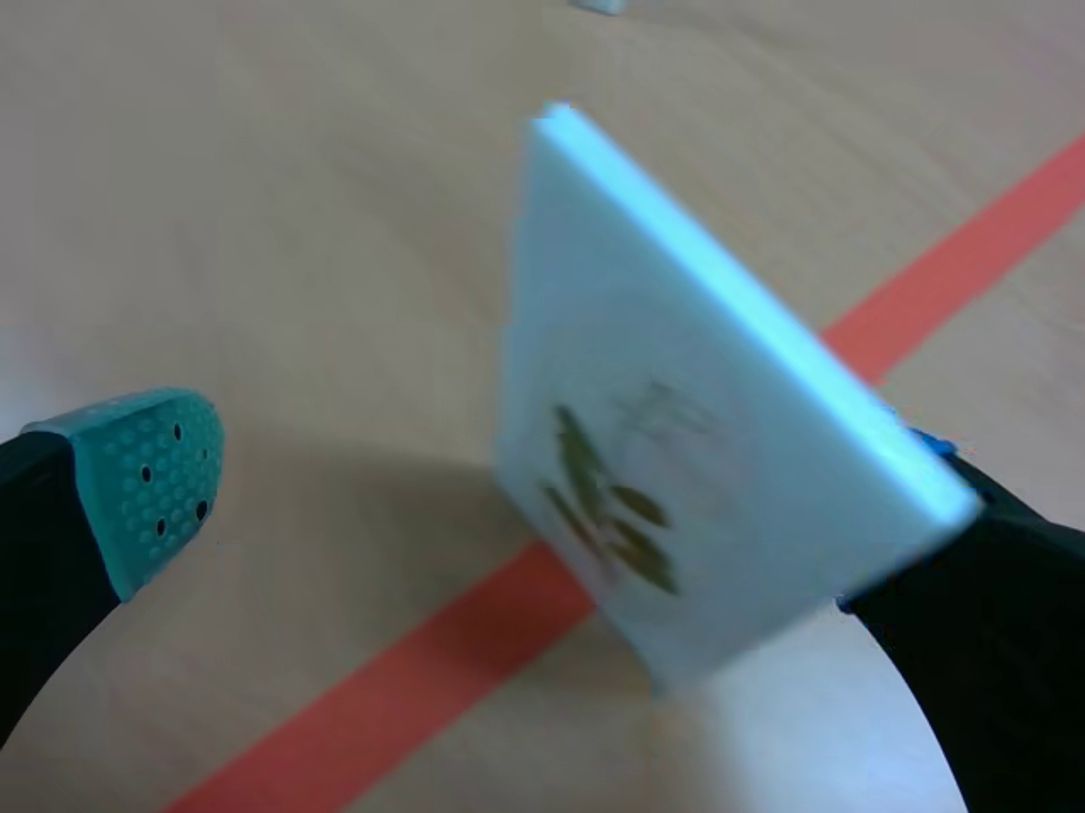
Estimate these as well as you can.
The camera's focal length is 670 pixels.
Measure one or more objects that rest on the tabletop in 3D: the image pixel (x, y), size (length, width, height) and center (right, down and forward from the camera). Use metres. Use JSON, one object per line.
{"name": "light blue object", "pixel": [701, 461], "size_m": [0.059, 0.013, 0.102], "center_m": [0.014, 0.014, 0.108]}
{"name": "light blue object", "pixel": [148, 464], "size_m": [0.030, 0.011, 0.076], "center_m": [-0.059, 0.022, 0.116]}

